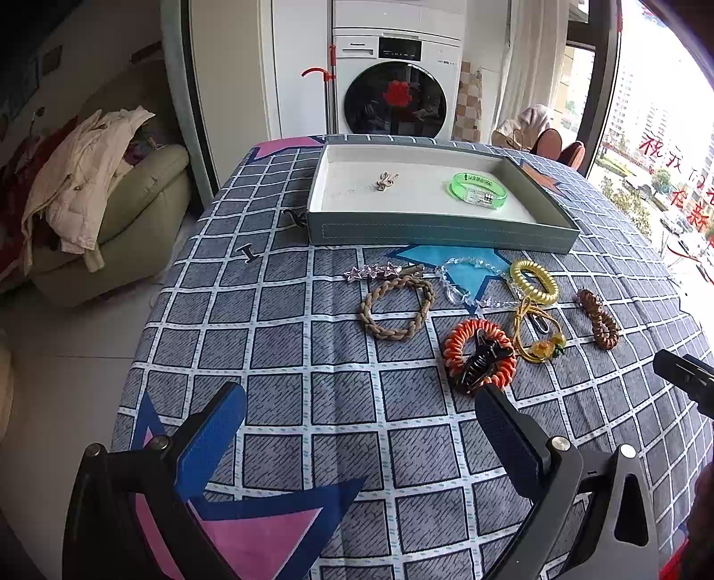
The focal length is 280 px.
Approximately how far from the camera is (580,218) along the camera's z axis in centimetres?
30.8

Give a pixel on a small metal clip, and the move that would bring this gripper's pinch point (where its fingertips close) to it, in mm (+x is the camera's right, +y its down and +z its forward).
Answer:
(386, 180), offset (33, -191, 190)

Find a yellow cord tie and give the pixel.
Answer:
[537,332]

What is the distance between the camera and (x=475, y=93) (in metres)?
1.029

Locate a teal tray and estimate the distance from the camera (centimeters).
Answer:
(442, 234), 23.7 centimeters

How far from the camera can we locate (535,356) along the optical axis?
172 mm

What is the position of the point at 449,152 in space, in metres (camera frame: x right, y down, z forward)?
(0.137, -0.235, 0.360)

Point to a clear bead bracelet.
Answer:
(464, 281)

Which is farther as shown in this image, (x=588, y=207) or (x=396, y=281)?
(x=588, y=207)

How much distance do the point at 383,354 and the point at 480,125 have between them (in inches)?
62.32

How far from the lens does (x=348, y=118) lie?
1.082 metres

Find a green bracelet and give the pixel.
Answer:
[477, 189]

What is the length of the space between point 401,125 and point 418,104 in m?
0.142

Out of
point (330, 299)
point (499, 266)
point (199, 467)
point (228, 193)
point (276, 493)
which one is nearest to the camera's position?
point (199, 467)

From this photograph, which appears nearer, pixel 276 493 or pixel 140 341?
pixel 276 493

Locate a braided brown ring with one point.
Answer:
(397, 308)

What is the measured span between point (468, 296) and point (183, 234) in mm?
1346

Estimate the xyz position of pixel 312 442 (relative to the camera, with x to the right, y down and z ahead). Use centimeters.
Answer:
(-2.7, 7.8, 14.0)

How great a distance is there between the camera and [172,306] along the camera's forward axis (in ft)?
0.659

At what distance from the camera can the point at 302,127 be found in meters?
1.120

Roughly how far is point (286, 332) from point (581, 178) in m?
0.721

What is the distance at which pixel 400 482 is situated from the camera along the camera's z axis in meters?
0.124

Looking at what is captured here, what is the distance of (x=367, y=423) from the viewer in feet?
0.481
